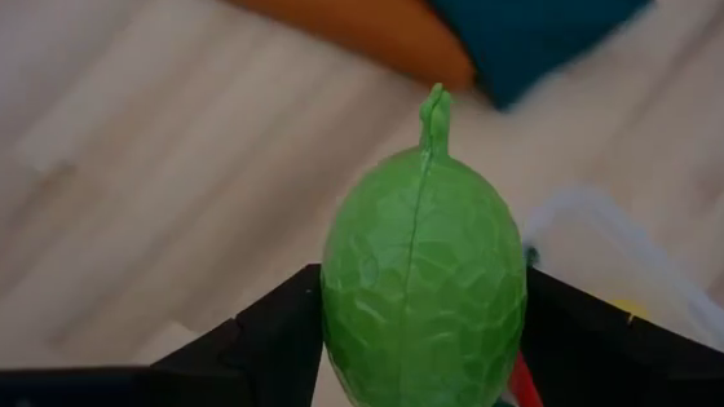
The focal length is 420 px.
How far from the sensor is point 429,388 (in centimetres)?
8.1

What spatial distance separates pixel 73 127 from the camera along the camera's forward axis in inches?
8.90

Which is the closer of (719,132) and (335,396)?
(335,396)

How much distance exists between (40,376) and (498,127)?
262 mm

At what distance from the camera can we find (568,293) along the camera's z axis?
8.3cm

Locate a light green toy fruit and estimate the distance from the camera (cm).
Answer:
(423, 304), 7.8 cm

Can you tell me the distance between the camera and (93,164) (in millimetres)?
228

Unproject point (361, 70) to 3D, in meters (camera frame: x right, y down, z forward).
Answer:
(0.000, -0.078, 0.249)

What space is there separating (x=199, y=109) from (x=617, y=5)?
0.251 m

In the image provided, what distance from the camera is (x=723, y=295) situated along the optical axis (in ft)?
0.965

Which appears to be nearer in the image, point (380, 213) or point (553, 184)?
point (380, 213)

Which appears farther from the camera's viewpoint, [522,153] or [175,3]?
[522,153]

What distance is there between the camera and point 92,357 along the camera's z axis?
230 millimetres

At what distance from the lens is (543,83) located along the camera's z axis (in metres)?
0.267

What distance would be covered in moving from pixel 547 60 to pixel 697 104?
136 mm

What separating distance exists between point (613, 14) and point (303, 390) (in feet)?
0.896

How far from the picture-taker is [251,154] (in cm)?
24.0

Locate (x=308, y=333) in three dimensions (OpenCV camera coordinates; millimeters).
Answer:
(-11, 27, 86)
